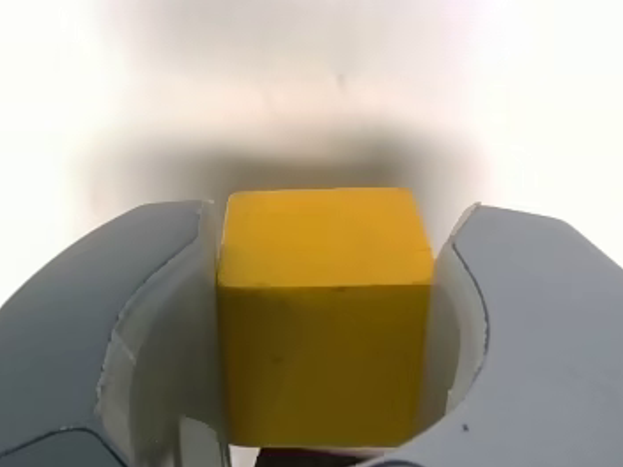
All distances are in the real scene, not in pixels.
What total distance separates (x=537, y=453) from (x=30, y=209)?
170mm

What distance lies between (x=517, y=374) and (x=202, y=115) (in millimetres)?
135

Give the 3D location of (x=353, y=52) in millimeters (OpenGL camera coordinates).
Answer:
(10, 48, -188)

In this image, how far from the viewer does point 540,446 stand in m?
0.066

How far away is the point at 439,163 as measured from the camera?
207 millimetres

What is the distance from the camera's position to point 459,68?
194 millimetres

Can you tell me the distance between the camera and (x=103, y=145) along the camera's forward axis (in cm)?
19.1

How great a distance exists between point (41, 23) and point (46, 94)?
0.74 inches

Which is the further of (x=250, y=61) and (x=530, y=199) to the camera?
(x=530, y=199)

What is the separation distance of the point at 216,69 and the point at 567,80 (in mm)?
94

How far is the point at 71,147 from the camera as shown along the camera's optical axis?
19.0cm

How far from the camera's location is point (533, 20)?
0.191m

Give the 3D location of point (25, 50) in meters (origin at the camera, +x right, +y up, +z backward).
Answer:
(-0.075, 0.049, -0.176)

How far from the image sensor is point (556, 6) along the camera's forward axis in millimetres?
190

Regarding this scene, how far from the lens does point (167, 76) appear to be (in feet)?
0.604

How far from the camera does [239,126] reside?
0.634ft

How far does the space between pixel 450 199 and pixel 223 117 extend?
7.1 centimetres

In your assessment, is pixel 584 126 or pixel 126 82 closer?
pixel 126 82

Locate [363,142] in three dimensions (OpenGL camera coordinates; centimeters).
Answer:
(1.4, 2.5, -20.1)

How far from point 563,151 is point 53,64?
14.4 centimetres

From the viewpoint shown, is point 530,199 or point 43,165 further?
point 530,199
